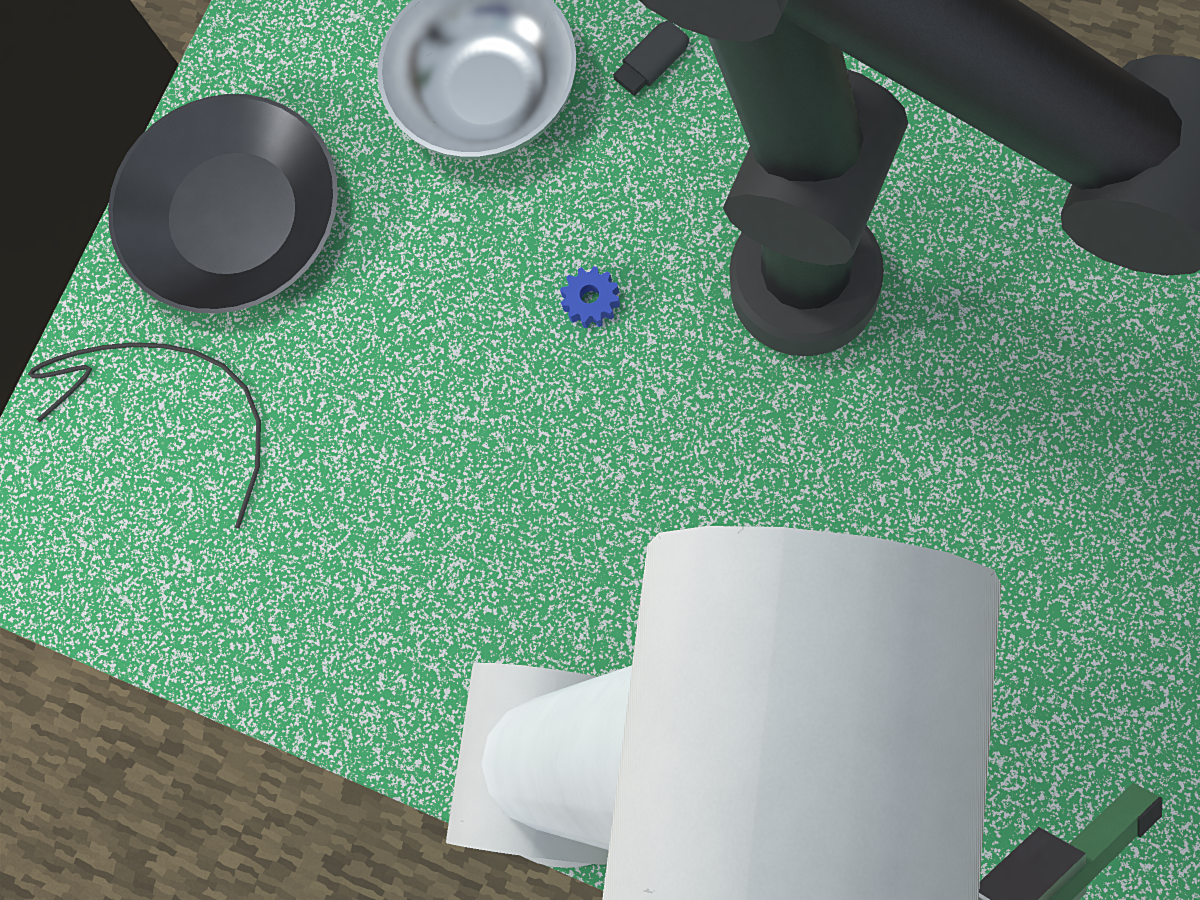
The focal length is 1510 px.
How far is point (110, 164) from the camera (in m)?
1.564
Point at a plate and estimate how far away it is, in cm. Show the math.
Location: (222, 203)
Edges: (139, 286), (305, 120)
Apparent size = √((305 − 139)² + (286 − 120)²) = 235 px
Real size ≈ 15.1 cm
Distance = focal length × real size ÷ apparent size = 1510 × 15.1 ÷ 235 = 97.0 cm
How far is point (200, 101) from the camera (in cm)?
98.6
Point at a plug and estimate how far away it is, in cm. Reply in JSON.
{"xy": [652, 57], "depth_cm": 97.2}
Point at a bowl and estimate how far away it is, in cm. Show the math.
Location: (476, 73)
Edges: (378, 80), (572, 80)
Apparent size = 572 − 378 = 194 px
Real size ≈ 12.4 cm
Distance = focal length × real size ÷ apparent size = 1510 × 12.4 ÷ 194 = 96.5 cm
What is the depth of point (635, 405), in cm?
92.9
